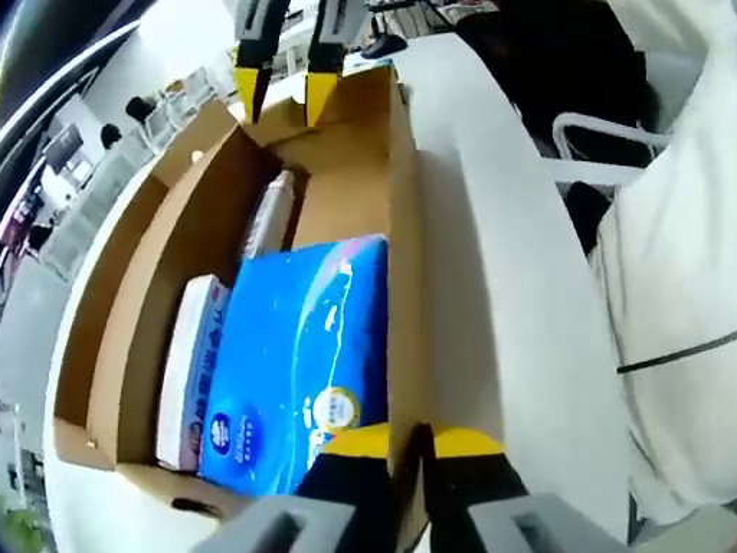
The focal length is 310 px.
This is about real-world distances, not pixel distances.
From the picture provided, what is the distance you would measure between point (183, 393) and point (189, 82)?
173.84 inches

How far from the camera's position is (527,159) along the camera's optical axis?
0.231 metres

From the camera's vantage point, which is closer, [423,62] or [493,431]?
[493,431]

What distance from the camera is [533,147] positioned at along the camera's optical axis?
237mm

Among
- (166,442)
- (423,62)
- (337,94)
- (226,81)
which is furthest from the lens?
(226,81)

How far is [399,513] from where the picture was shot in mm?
68

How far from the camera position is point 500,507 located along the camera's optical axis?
4.8 centimetres

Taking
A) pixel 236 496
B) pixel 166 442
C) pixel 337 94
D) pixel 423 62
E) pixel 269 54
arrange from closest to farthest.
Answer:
pixel 236 496
pixel 166 442
pixel 269 54
pixel 337 94
pixel 423 62

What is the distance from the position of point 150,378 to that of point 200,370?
37mm

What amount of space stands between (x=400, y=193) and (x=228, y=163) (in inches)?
6.81

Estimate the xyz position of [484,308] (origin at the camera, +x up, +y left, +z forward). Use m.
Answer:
(-0.020, -0.071, 0.176)

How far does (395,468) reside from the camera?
74 mm

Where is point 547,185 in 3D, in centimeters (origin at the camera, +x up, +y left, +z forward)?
(7.8, -14.4, 21.0)

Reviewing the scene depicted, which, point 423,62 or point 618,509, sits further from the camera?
point 423,62

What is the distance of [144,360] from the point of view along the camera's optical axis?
0.140 m

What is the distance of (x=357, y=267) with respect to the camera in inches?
5.77

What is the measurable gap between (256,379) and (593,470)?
7.15 inches

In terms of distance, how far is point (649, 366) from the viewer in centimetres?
11.4

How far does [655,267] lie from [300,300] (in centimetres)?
22.7

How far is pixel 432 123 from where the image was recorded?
0.302 m

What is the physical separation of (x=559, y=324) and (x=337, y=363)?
0.130 meters

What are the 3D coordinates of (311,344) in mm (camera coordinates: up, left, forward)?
(-30, 25, 130)

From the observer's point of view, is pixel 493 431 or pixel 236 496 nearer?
pixel 236 496
